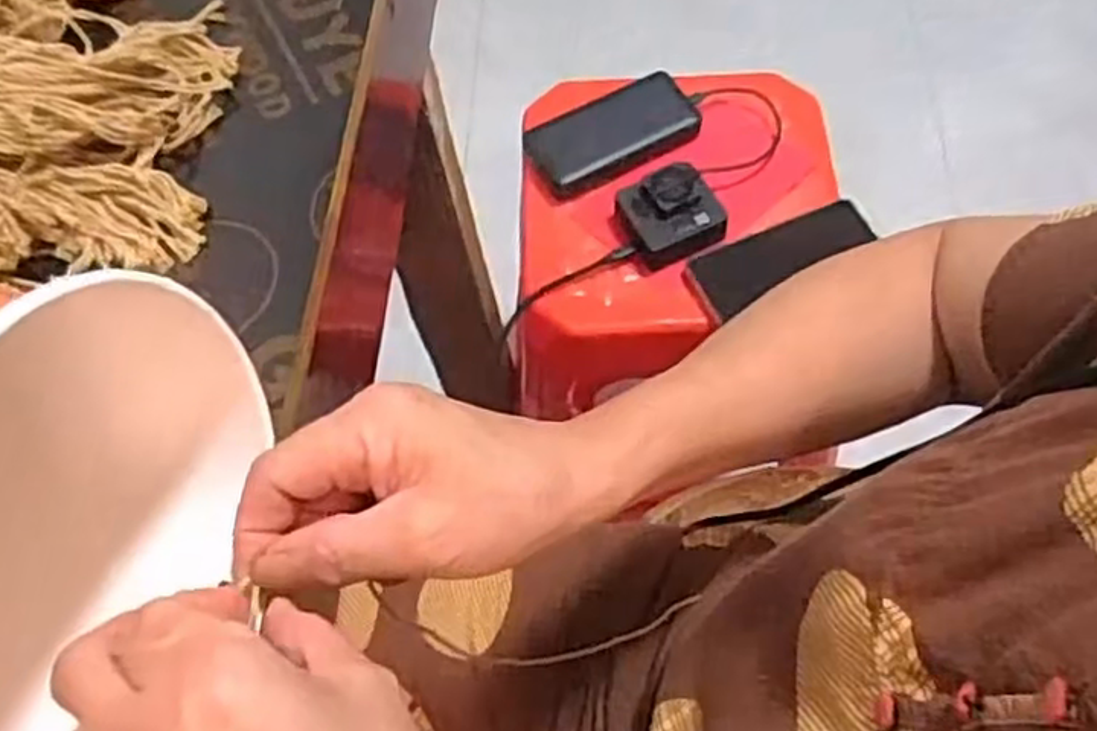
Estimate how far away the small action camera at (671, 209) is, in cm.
80.8
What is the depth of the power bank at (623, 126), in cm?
84.8
